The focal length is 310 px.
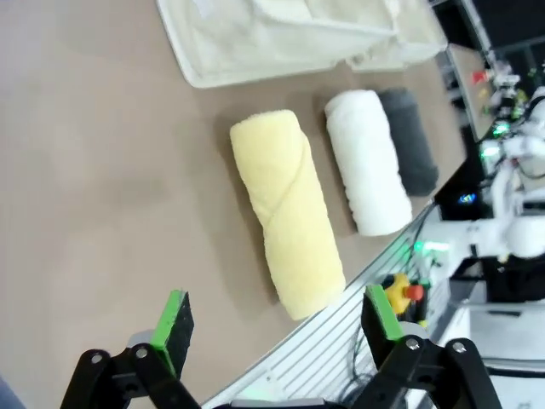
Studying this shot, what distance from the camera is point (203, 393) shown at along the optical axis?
291 mm

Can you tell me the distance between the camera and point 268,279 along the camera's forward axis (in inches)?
14.10

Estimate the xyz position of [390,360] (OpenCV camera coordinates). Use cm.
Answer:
(3.8, 4.8, 8.5)

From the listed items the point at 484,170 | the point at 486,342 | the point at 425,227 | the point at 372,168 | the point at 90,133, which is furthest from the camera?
the point at 486,342

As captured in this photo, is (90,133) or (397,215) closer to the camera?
(90,133)

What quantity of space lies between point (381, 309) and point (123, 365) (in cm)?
9.9

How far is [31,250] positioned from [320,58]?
39.1cm

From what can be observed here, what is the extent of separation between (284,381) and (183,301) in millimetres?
494

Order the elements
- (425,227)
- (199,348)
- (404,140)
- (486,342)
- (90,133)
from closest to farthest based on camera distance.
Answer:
(90,133)
(199,348)
(404,140)
(425,227)
(486,342)

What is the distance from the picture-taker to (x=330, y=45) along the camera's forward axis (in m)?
0.33

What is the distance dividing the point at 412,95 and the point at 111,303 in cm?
55.6

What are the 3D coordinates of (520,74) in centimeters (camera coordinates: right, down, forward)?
(299.9, -162.5, 256.6)

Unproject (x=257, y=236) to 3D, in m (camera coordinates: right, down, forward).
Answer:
(-0.016, 0.031, 0.355)

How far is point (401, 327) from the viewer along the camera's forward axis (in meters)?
0.10

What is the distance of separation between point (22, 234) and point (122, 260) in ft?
0.32

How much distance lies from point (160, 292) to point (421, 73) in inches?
31.46

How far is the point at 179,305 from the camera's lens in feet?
0.41

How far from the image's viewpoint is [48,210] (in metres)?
0.22

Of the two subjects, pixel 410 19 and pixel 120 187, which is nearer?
pixel 120 187

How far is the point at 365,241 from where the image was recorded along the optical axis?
18.67 inches

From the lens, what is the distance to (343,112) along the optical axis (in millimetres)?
396

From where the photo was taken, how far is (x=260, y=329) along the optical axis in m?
0.34

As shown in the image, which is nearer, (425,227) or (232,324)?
(232,324)
